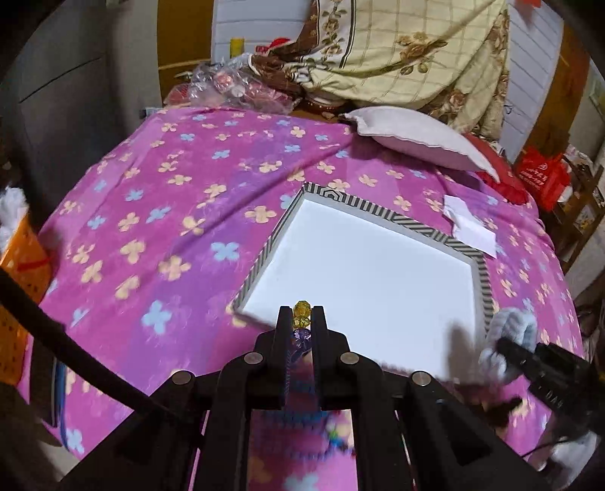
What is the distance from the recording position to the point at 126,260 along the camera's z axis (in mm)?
255

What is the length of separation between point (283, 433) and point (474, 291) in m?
0.343

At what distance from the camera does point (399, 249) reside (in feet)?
1.107

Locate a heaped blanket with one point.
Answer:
[397, 49]

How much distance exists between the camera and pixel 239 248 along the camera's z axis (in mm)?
305

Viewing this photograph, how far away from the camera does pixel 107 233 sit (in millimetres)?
285

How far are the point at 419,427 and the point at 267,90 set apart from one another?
2.897 ft

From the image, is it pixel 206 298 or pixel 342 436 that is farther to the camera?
pixel 206 298

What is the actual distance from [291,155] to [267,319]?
35.3 cm

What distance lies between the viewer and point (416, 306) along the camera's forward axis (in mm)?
282

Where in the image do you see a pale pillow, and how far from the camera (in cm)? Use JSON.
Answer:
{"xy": [420, 136], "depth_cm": 42.7}

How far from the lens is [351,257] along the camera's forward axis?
12.46 inches

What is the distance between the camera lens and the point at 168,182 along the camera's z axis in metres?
0.371

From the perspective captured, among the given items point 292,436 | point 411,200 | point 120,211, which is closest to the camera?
point 292,436

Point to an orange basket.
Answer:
(28, 275)

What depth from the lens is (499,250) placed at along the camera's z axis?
38.7 cm

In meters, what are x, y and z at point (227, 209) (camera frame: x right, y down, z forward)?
(-0.110, -0.065, 0.325)

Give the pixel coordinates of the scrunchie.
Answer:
(513, 321)

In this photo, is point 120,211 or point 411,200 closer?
point 120,211

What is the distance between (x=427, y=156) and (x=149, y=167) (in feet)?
2.135

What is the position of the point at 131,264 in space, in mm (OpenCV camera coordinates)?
(-233, 16, 253)
